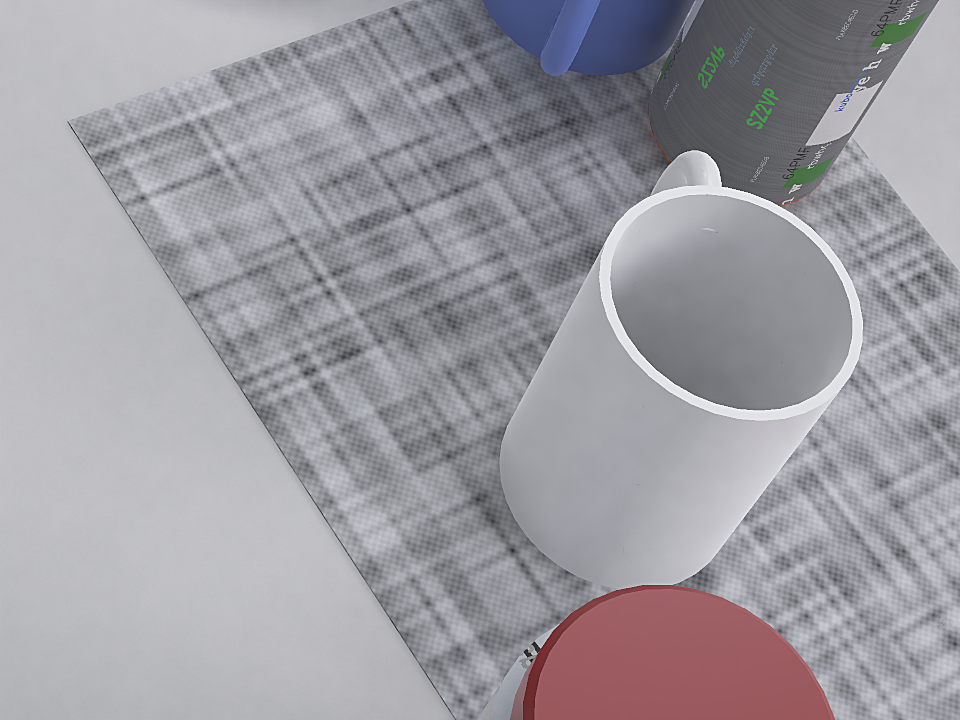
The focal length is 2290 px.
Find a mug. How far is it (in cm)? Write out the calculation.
Pixel: (718, 334)
Edges: (543, 553), (795, 217)
Span in the image = sqrt((795 - 543)**2 + (553 - 217)**2) = 420 px
Real span ~ 12.5 cm
Distance from the camera = focal length * real span / span in the image = 2290 * 12.5 / 420 = 68.2 cm
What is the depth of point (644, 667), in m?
0.492
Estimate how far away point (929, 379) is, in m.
0.746
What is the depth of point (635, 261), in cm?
65.0
